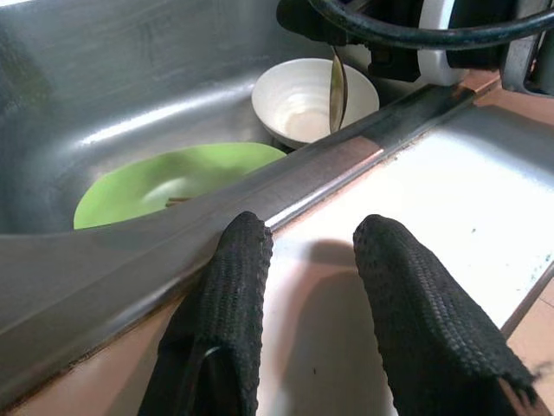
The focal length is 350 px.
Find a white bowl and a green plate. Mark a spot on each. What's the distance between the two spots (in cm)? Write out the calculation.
White bowl: at (291, 93), depth ≈ 45.7 cm
Green plate: at (137, 190), depth ≈ 35.8 cm
Offset in the image plane ≈ 21.0 cm
Depth offset = 45.7 − 35.8 = 9.9 cm
Total distance = √(offset in the image plane² + depth offset²) = √(21.0² + 9.9²) = 23.2 cm
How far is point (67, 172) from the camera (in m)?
0.378
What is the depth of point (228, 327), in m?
0.062
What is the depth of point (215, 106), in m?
0.487
